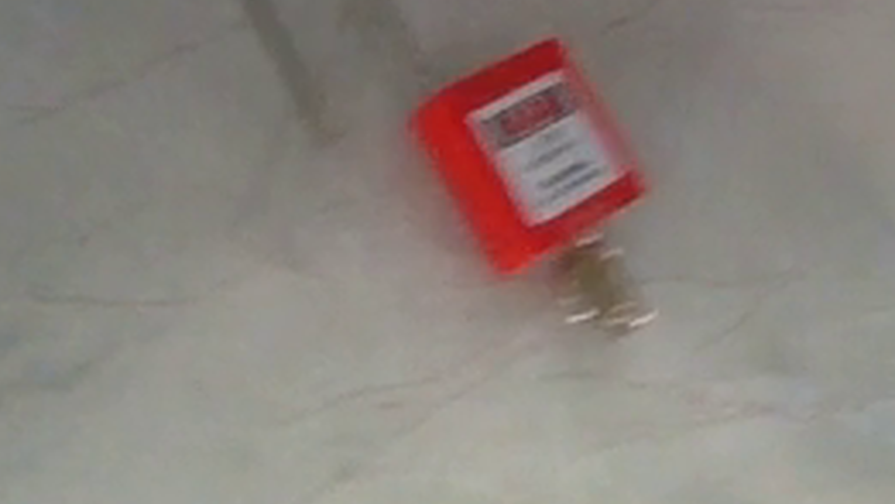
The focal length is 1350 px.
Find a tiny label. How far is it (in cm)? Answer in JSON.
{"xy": [536, 132], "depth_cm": 31.9}
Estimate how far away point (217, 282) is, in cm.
29.1
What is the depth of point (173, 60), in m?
0.303
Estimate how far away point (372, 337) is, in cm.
30.3
